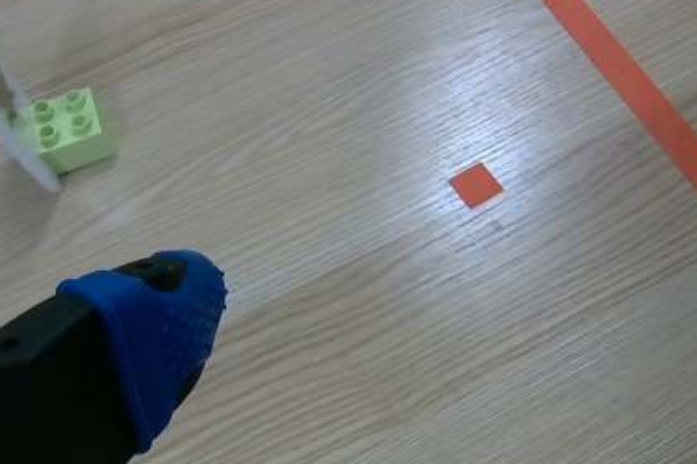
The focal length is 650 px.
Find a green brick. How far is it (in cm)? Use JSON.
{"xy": [71, 133], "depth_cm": 32.2}
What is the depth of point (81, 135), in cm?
32.1
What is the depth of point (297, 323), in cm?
30.0
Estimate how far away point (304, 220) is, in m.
0.319
